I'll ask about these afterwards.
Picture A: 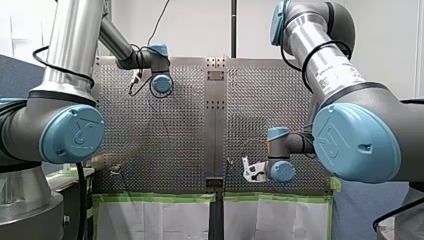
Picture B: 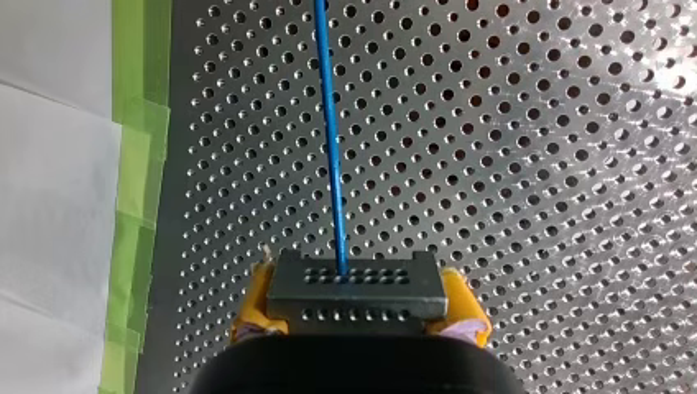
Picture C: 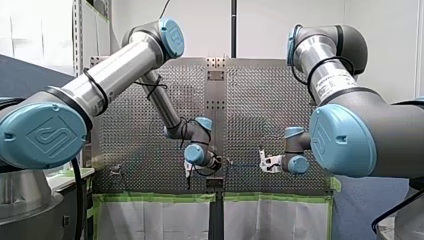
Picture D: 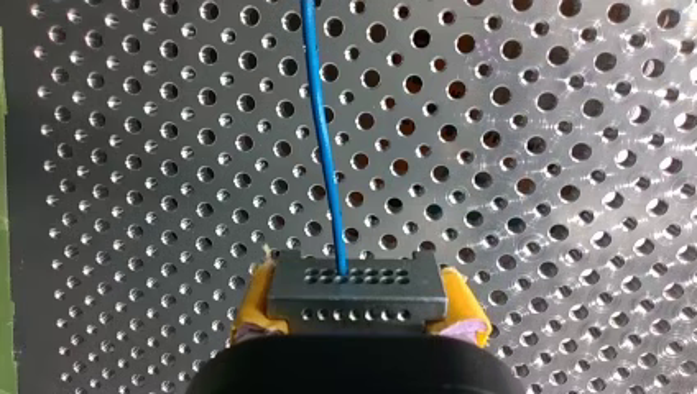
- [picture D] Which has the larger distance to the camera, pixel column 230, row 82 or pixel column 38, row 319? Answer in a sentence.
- The farther one is pixel column 38, row 319.
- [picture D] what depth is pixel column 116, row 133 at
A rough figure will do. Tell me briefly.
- Looks like 26 centimetres.
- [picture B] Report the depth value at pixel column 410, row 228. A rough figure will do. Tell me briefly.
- Around 39 centimetres.
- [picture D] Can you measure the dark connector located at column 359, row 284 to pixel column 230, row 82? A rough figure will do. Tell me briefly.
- Estimated: 17 centimetres.
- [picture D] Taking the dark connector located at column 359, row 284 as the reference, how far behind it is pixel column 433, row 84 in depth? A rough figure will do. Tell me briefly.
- Just about 12 centimetres.
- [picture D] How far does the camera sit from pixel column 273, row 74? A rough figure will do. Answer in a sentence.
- Pixel column 273, row 74 sits about 24 centimetres away.
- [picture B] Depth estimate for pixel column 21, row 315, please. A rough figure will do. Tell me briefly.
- Approximately 54 centimetres.
